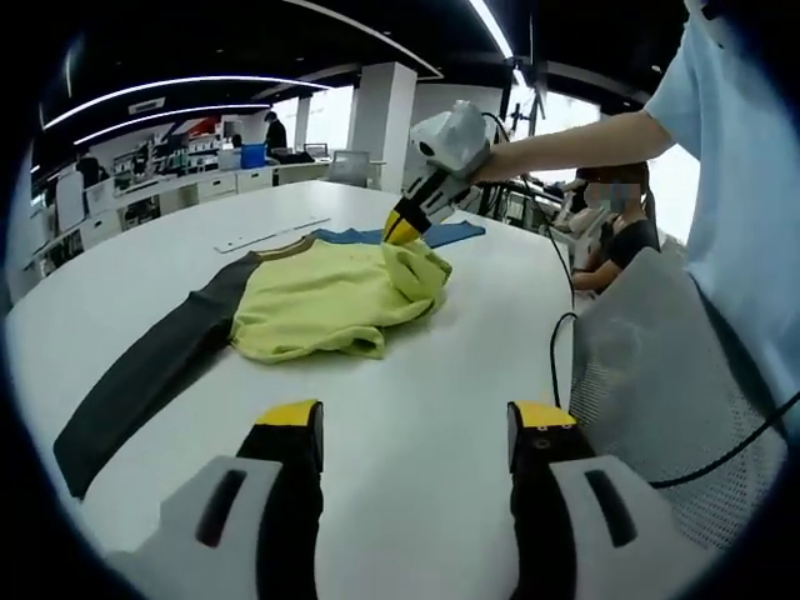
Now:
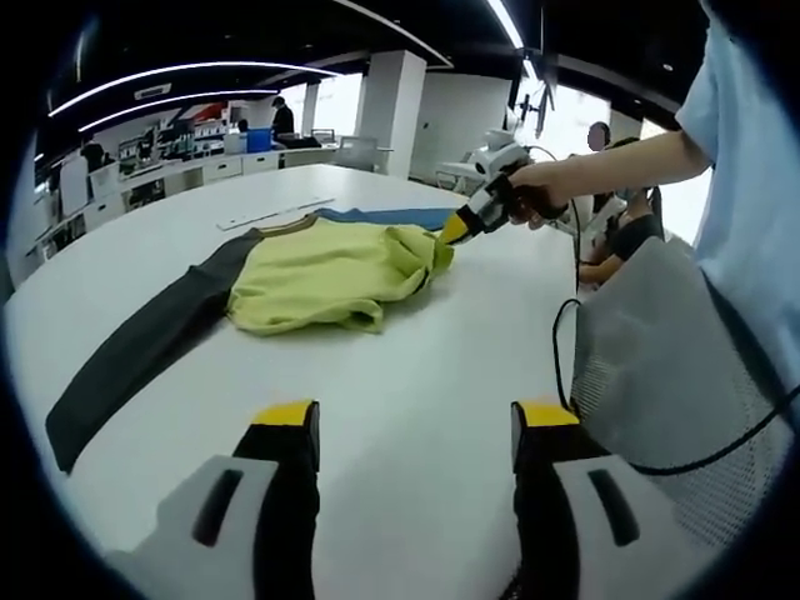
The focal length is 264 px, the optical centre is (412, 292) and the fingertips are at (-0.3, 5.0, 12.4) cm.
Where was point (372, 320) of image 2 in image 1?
[374, 346]
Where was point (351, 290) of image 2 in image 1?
[352, 316]
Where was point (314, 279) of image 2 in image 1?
[315, 305]
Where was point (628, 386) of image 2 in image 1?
[625, 394]
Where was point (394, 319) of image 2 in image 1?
[395, 343]
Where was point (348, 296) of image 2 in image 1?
[349, 323]
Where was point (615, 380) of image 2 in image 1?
[614, 389]
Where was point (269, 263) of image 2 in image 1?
[269, 288]
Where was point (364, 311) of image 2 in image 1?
[366, 338]
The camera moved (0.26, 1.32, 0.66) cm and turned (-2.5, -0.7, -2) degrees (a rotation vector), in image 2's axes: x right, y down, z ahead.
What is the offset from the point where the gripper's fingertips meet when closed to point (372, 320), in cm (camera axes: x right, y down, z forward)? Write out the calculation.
Match in image 1: (374, 346)
Lens distortion: small
Without the rotation = (374, 346) rotated by (2.5, 0.7, 2) degrees = (376, 333)
Disparity in y = 333 − 320 = 13 px
Pixels from centre = 333 − 292 = 41 px
Depth = (focal length × move down − pixels from centre × move ahead) / disparity = (264 × 1.32 − 41 × 0.66) / 13 = (348.48 − 27.06) / 13 = 321.42 / 13 = 24.7 cm
Right of the camera = (x − centre x) × depth / focal length = (372 − 412) × 24.7 / 264 = -3.7 cm
Down from the camera = (y − centre y) × depth / focal length = (320 − 292) × 24.7 / 264 = 2.6 cm
From the fingertips = (right, down, depth) − fingertips = (-3.7, 2.6, 24.7) − (-0.3, 5.0, 12.4) = (-3.4, -2.4, 12.3) cm
Between the fingers? no
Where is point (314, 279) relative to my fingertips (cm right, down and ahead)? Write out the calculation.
Match in image 1: (315, 305)
Lens distortion: too large to triangulate
Depth by eye ≈ 29.1 cm
Right of the camera ≈ -11.3 cm
Down from the camera ≈ -1.5 cm
From the fingertips = (right, down, depth) − fingertips = (-11.3, -1.5, 29.1) − (-0.3, 5.0, 12.4) = (-11.0, -6.5, 16.7) cm
Between the fingers? no
